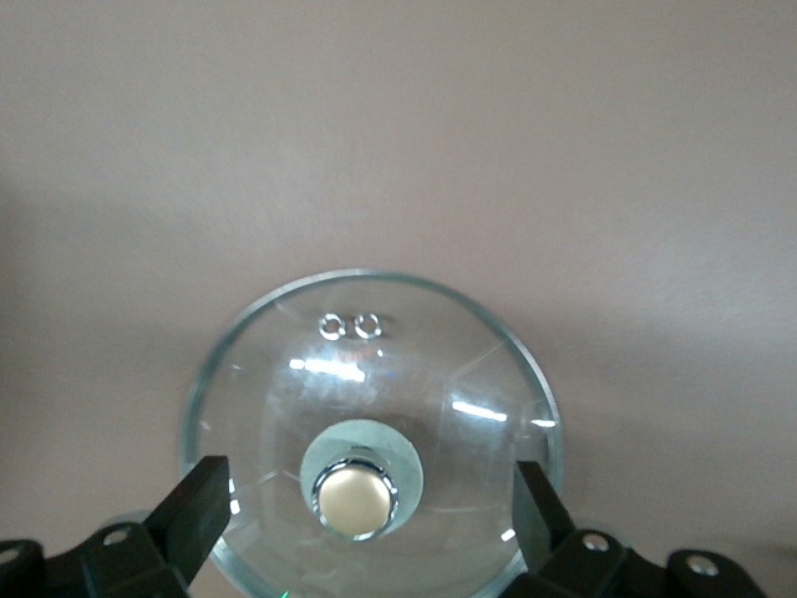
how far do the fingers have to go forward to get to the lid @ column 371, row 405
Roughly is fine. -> The lid @ column 371, row 405: 14 cm.
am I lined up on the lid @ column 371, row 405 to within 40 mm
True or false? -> True.
